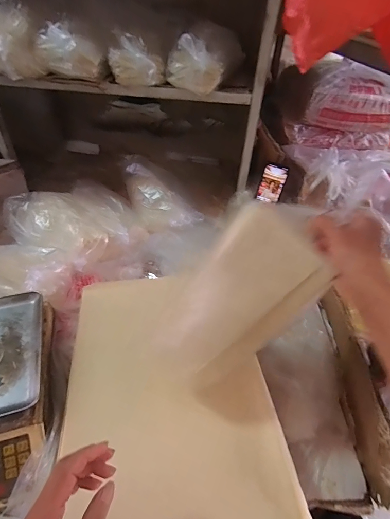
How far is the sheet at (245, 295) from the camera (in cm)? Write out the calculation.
Edge pixels: (315, 210), (180, 376)
Actual span ≈ 27.4 cm
Span in pixels = √((315 − 180)² + (376 − 210)²) = 214 px
Focal length ≈ 300 px
Depth = focal length × actual span / span in pixels = 300 × 27.4 / 214 = 38.4 cm
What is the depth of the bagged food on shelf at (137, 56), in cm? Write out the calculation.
Edge pixels: (108, 61), (163, 62)
Actual span ≈ 13.4 cm
Span in pixels = √((163 − 108)² + (62 − 61)²) = 55 px
Depth = focal length × actual span / span in pixels = 300 × 13.4 / 55 = 73.1 cm
